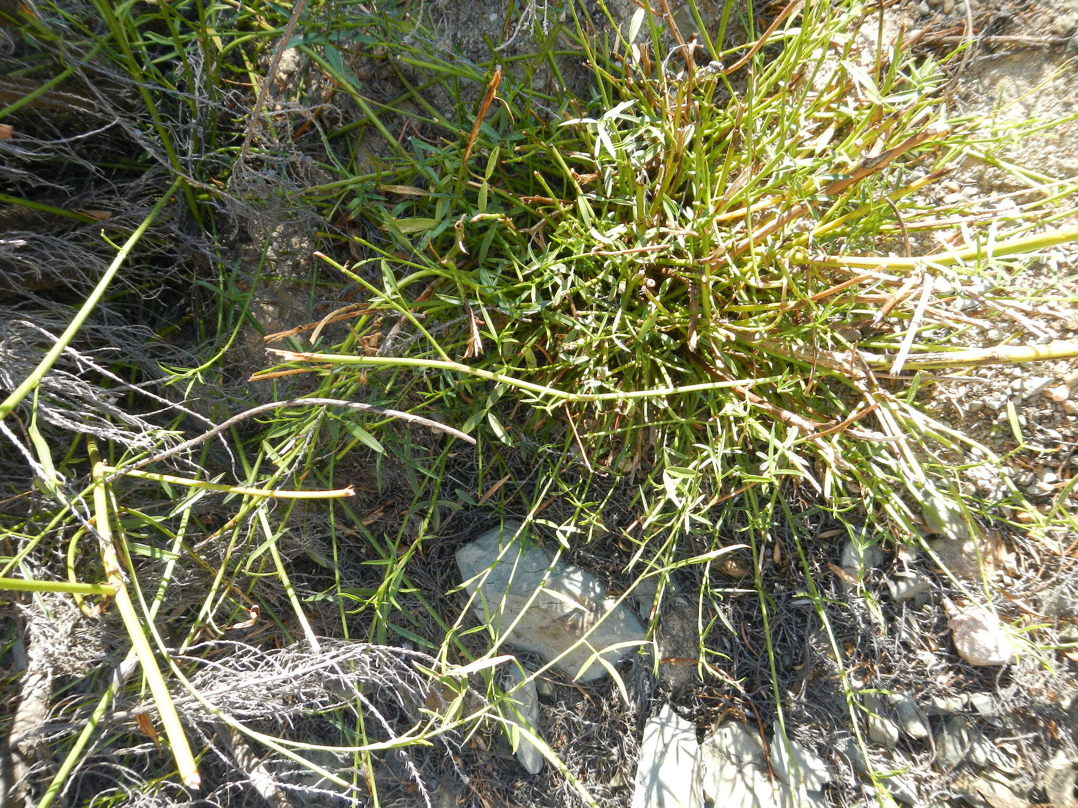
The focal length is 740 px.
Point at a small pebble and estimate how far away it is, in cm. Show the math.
Pixel: (981, 638)
Edges: (952, 614), (1012, 662)
Apparent size = √((1012 - 952)² + (662 - 614)²) = 77 px
Real size ≈ 6.1 cm
Depth = focal length × real size / apparent size = 740 × 6.1 / 77 = 58.6 cm
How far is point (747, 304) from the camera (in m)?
0.54
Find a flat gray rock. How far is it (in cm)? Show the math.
Pixel: (545, 602)
Edges: (460, 548), (624, 654)
Apparent size = √((624 - 460)² + (654 - 548)²) = 195 px
Real size ≈ 16.0 cm
Depth = focal length × real size / apparent size = 740 × 16.0 / 195 = 60.7 cm
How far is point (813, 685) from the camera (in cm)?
60.8
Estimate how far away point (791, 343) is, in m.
0.53
